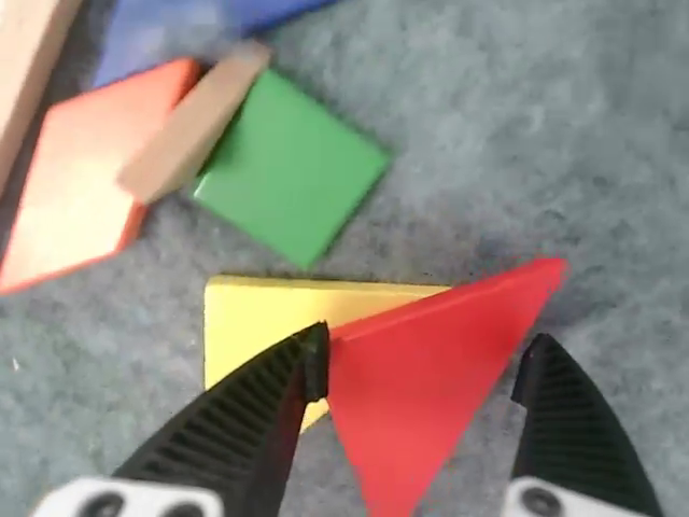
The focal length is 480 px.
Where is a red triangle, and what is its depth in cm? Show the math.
Position in the image: (417, 366)
Endpoints: (362, 320), (484, 398)
Span in the image = sqrt((484 - 362)^2 + (398 - 320)^2) = 145 px
Real span: about 4.0 cm
Distance from the camera = focal length * real span / span in the image = 480 * 4.0 / 145 = 13.2 cm
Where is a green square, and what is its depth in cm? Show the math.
Position in the image: (287, 172)
Endpoints: (227, 131), (350, 212)
Span in the image = sqrt((350 - 227)^2 + (212 - 131)^2) = 147 px
Real span: about 3.3 cm
Distance from the camera = focal length * real span / span in the image = 480 * 3.3 / 147 = 10.8 cm
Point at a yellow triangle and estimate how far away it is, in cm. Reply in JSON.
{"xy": [250, 312], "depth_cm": 12.2}
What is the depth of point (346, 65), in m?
0.112
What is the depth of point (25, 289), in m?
0.126
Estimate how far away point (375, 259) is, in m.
0.128
